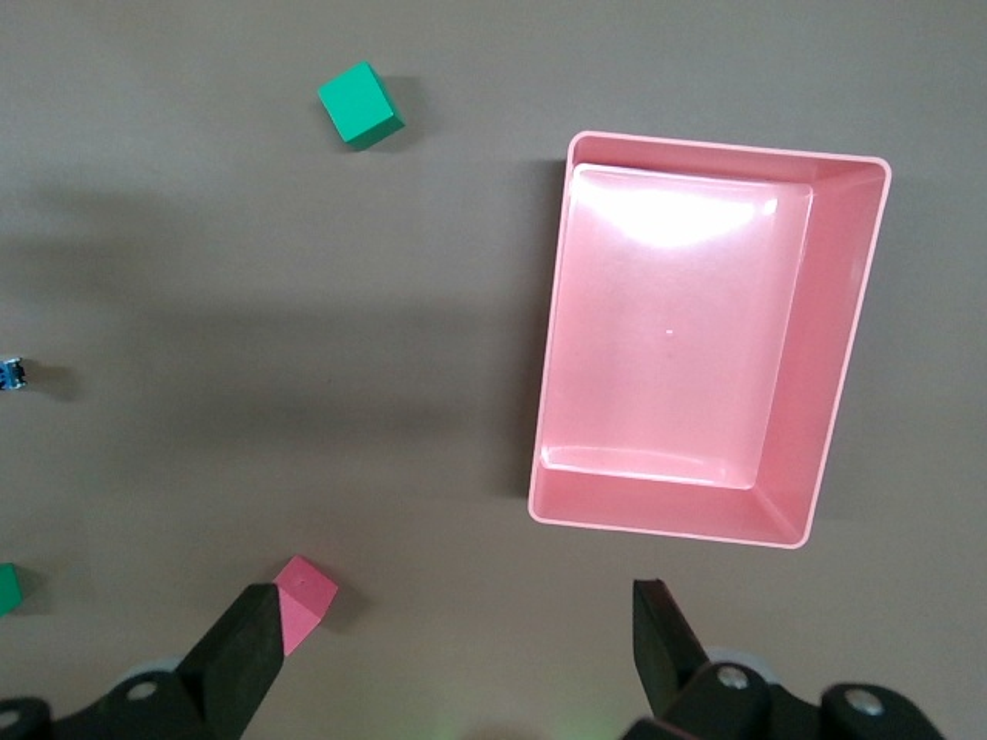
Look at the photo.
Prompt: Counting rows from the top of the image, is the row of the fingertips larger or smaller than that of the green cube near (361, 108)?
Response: Larger.

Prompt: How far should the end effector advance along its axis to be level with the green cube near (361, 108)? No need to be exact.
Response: 364 millimetres.

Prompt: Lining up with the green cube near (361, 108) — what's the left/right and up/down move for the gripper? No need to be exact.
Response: 99 millimetres left, then 240 millimetres up.

